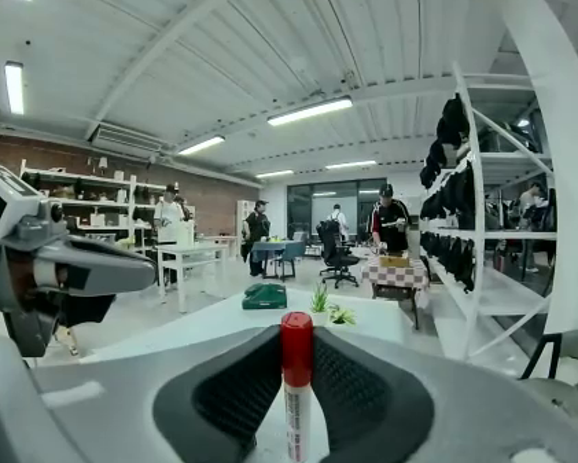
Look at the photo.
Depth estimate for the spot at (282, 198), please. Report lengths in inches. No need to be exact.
roughly 196 in
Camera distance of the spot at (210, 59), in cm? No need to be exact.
roughly 182 cm
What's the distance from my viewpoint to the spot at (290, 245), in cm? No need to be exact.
roughly 369 cm
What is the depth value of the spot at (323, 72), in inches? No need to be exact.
roughly 81 in
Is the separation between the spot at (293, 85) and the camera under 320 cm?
yes
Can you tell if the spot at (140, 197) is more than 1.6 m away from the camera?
yes
